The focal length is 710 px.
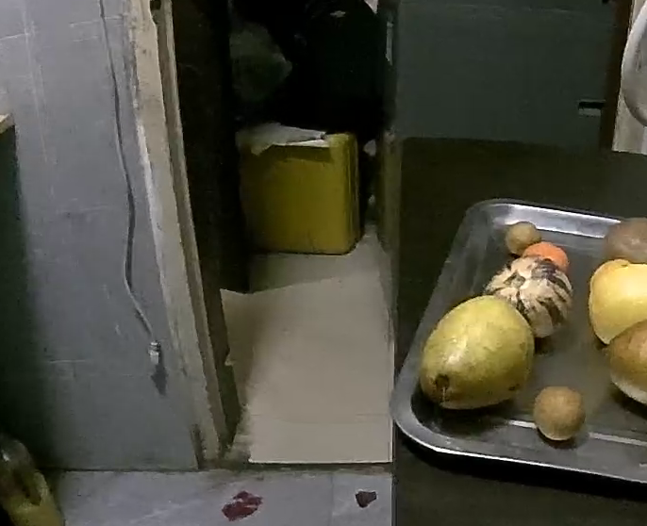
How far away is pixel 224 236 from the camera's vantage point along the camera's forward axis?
72.70 inches

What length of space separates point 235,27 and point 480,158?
4.263 ft

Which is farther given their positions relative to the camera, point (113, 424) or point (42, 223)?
point (113, 424)

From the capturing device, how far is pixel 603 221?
1.768 ft

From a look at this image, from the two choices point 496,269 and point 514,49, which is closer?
point 496,269

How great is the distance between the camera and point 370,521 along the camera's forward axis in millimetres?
1213

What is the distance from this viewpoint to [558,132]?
1.370 meters

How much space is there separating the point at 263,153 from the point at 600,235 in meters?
1.443

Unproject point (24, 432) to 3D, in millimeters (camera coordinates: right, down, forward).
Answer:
(-628, 312, 1331)

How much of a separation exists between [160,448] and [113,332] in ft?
0.926

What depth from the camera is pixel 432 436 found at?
0.329 metres

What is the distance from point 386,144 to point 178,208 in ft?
1.937

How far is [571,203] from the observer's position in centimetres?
60.6

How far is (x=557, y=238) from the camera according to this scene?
53.9 centimetres

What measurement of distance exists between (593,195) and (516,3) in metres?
0.782

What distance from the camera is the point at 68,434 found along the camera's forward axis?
52.53 inches

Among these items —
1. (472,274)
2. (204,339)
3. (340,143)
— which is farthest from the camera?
(340,143)

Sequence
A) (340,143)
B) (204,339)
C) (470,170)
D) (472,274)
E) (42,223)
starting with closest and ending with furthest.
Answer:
(472,274), (470,170), (42,223), (204,339), (340,143)

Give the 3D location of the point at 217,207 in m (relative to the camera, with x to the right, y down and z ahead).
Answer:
(-0.272, -0.147, 1.790)

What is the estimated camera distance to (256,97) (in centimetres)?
186.4

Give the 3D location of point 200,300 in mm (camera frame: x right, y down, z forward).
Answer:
(-215, 60, 1220)

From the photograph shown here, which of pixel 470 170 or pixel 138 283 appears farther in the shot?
pixel 138 283

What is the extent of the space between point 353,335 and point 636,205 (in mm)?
1152
